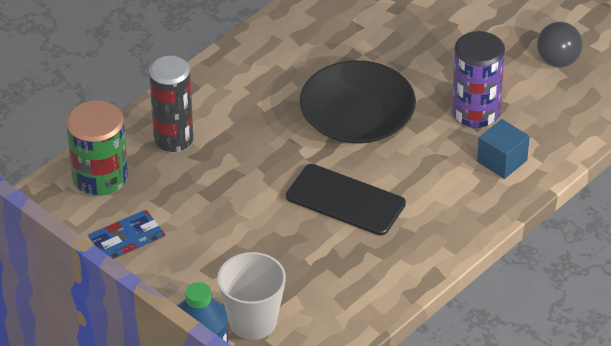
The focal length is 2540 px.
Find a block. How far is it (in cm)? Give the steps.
Location: (503, 148)
Edges: (490, 169), (516, 127)
Apparent span = √((516 − 490)² + (169 − 127)²) = 49 px
Actual span ≈ 6.4 cm
Distance from the camera = focal length × actual span ÷ apparent span = 2540 × 6.4 ÷ 49 = 331.8 cm
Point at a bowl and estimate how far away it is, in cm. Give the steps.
Location: (357, 101)
Edges: (300, 101), (415, 101)
Apparent span = 415 − 300 = 115 px
Actual span ≈ 15.4 cm
Distance from the camera = focal length × actual span ÷ apparent span = 2540 × 15.4 ÷ 115 = 340.1 cm
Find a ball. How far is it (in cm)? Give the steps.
Location: (559, 44)
Edges: (559, 21), (559, 67)
Apparent span = 67 − 21 = 46 px
Actual span ≈ 6.1 cm
Distance from the camera = focal length × actual span ÷ apparent span = 2540 × 6.1 ÷ 46 = 336.8 cm
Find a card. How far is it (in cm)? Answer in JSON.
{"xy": [127, 234], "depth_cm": 327.0}
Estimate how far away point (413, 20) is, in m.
3.55
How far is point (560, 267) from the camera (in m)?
4.47
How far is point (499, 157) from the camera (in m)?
3.31
